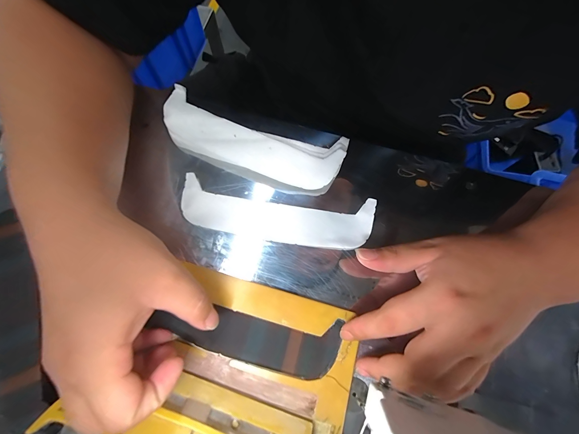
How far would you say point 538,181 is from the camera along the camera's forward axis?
0.49 metres

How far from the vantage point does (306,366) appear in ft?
0.73

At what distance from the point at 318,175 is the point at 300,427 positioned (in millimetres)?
217

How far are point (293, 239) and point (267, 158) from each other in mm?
88

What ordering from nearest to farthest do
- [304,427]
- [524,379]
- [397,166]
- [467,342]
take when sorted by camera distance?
1. [467,342]
2. [304,427]
3. [524,379]
4. [397,166]

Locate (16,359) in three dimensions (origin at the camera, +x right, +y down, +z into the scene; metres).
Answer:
(-0.233, 0.122, 0.218)

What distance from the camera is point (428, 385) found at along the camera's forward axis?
0.17 meters

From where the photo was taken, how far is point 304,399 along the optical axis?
213 millimetres

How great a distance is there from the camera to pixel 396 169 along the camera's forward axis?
36.3 cm

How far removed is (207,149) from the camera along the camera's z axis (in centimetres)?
27.0

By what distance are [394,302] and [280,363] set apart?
0.11 metres

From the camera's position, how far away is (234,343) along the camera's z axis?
0.23 m

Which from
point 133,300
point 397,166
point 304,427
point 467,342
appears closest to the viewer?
point 133,300

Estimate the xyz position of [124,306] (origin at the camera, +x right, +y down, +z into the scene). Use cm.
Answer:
(-9.6, 5.2, 14.9)

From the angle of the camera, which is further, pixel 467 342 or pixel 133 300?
pixel 467 342

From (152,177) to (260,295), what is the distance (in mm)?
165

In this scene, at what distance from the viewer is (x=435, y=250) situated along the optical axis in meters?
0.21

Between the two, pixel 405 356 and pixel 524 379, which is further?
pixel 524 379

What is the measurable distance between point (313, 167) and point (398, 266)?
0.413ft

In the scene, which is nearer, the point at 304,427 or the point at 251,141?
the point at 304,427

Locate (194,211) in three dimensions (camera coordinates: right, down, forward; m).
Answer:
(-0.098, -0.006, 0.263)

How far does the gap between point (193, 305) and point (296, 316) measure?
94mm

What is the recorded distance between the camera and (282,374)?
0.22m
